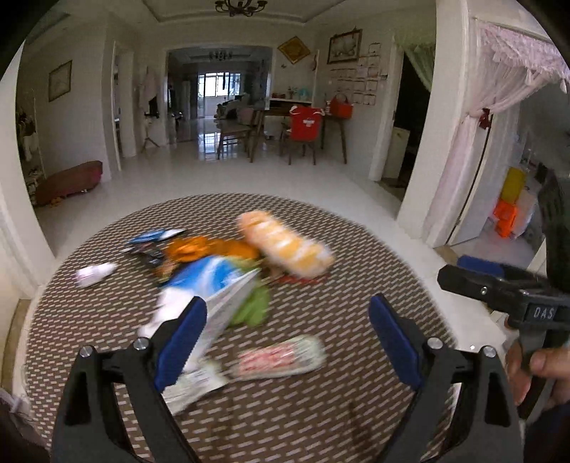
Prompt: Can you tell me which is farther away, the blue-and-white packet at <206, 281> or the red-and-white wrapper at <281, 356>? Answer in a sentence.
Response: From the camera's viewpoint, the farther of the blue-and-white packet at <206, 281> and the red-and-white wrapper at <281, 356> is the blue-and-white packet.

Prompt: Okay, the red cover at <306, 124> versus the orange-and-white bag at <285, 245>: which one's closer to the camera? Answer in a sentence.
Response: For the red cover at <306, 124> versus the orange-and-white bag at <285, 245>, closer to the camera is the orange-and-white bag.

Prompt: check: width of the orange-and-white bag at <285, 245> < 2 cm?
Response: No.

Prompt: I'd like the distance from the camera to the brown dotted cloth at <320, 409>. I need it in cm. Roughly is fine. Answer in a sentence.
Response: In this image, the depth of the brown dotted cloth at <320, 409> is roughly 13 cm.

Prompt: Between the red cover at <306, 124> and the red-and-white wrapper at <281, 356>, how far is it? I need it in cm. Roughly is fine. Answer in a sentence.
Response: As the crow flies, the red-and-white wrapper at <281, 356> to the red cover at <306, 124> is 299 cm.

